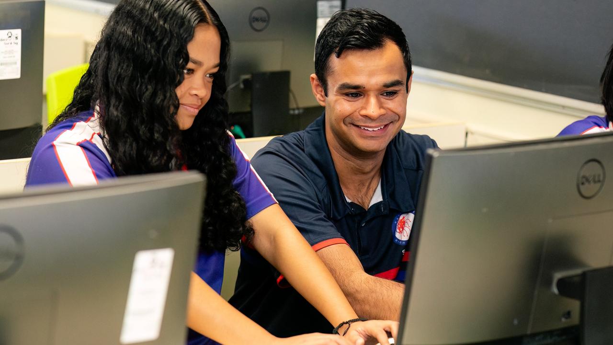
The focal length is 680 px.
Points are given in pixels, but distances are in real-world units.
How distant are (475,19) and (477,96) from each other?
31cm

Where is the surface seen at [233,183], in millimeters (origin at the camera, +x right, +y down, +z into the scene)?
(-163, 25, 1512)

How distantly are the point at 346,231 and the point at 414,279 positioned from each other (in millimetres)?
746

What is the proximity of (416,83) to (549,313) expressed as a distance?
2.20 meters

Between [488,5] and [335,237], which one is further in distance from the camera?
[488,5]

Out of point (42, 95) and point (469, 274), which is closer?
point (469, 274)

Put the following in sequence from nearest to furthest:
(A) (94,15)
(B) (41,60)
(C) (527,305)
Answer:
1. (C) (527,305)
2. (B) (41,60)
3. (A) (94,15)

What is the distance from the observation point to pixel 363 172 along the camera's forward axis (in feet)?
5.53

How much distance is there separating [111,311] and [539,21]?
2.18m

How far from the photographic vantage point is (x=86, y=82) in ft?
4.48

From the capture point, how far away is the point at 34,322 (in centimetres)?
72

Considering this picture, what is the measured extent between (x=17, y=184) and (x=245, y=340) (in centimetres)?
82

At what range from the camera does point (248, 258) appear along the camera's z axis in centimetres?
165

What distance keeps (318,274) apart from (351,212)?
0.82 feet

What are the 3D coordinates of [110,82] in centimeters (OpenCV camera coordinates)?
(-37, -17, 127)

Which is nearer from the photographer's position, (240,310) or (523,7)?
(240,310)

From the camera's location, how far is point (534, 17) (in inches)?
99.7

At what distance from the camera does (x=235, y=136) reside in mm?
2570

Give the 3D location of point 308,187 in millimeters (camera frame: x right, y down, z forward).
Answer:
(5, 36, 1604)

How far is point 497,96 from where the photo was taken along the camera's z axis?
2.71 meters

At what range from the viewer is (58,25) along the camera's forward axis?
4992 mm

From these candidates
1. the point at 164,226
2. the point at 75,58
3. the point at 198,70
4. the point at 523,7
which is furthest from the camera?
the point at 75,58

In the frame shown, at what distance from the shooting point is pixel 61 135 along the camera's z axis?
3.95 feet
